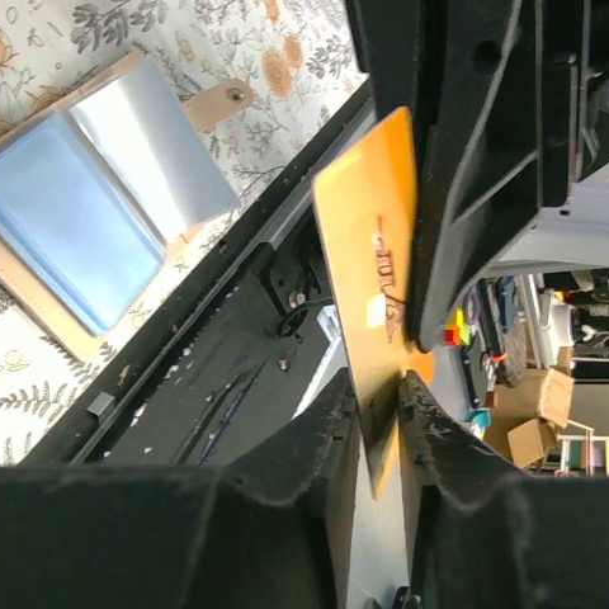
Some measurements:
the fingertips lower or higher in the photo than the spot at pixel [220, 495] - higher
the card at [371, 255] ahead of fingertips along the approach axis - 7 mm
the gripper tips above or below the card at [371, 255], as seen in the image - below
